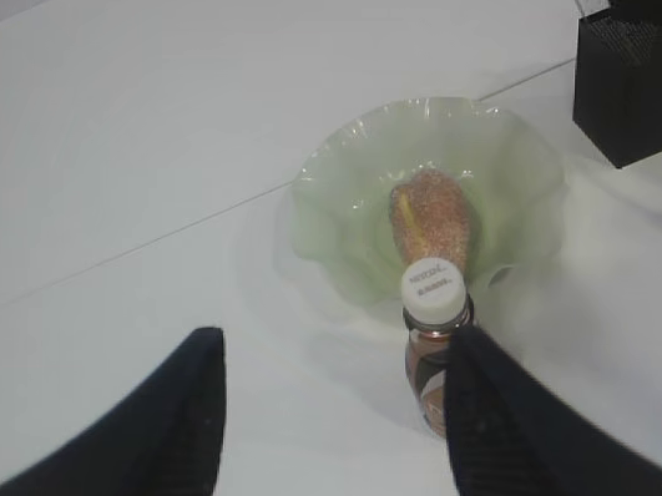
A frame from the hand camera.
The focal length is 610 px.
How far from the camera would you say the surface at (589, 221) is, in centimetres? 49.9 cm
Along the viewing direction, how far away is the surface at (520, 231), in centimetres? 48.6 cm
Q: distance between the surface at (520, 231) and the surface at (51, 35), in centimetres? 77.8 cm
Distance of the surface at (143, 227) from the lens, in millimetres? 627 mm
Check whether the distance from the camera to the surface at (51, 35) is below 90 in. yep
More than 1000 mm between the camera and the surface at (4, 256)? nope
